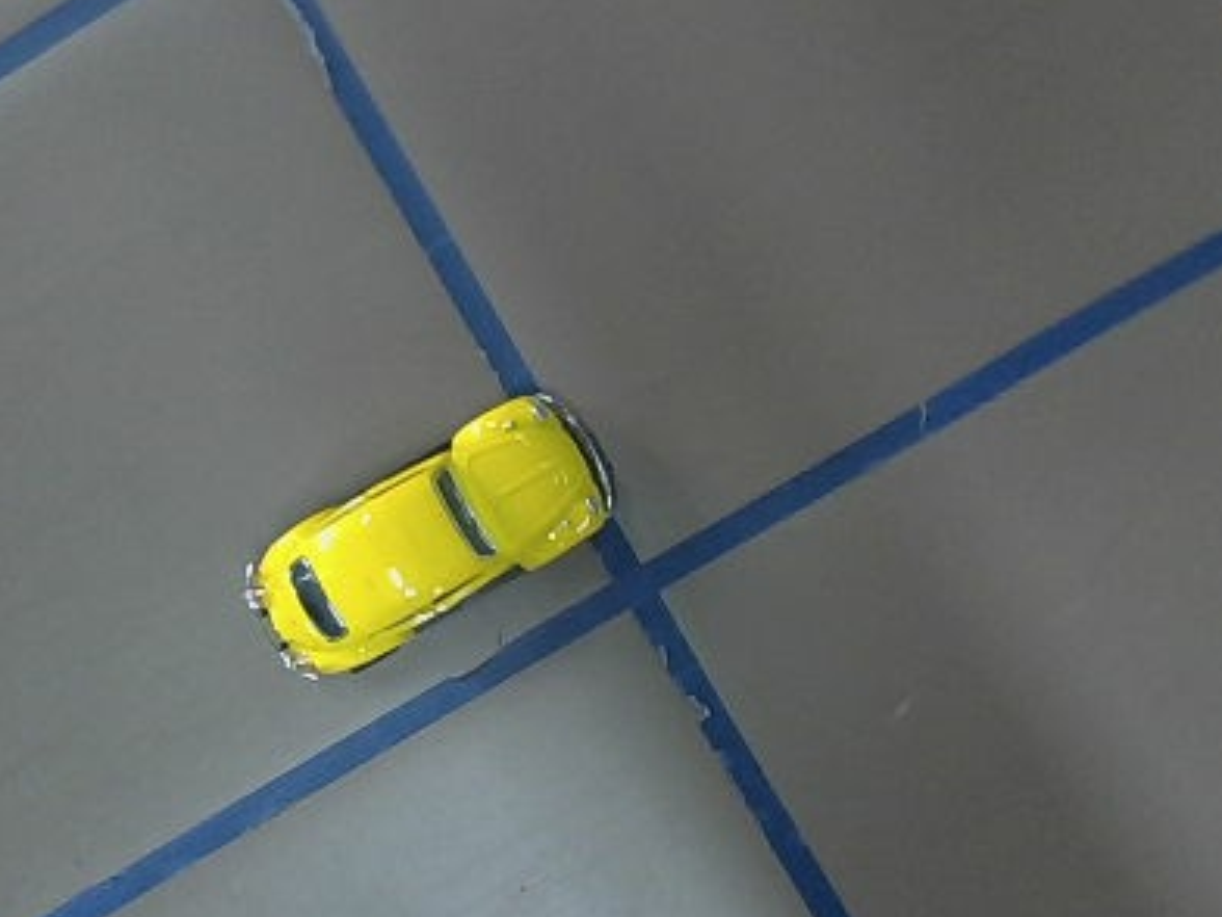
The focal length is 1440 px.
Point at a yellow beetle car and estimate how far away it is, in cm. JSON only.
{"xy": [497, 503], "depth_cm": 38.7}
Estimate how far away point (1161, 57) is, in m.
0.40
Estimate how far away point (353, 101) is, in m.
0.40
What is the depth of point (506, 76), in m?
0.40
